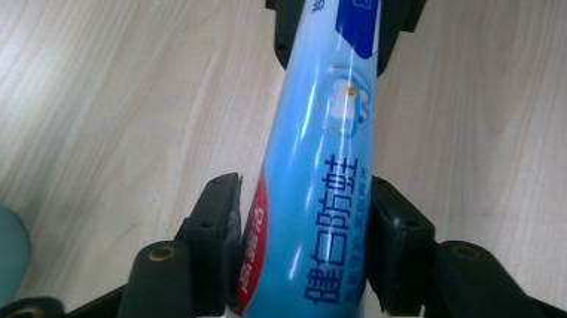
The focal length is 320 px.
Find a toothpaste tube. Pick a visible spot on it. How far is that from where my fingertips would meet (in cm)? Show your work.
Where the fingertips would meet: pixel (292, 199), depth ≈ 11.4 cm
Toothpaste tube: pixel (296, 311), depth ≈ 6.8 cm
Ahead = object depth - fingertip depth = 6.8 - 11.4 = -4.6 cm
Right of the fingertips ≈ -0.3 cm
Down from the fingertips ≈ 2.1 cm
Distance = √(ahead² + right² + down²) = √((-4.6)² + (-0.3)² + 2.1²) = 5.1 cm
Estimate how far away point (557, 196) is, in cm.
15.3
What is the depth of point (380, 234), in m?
0.077
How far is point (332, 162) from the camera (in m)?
0.069
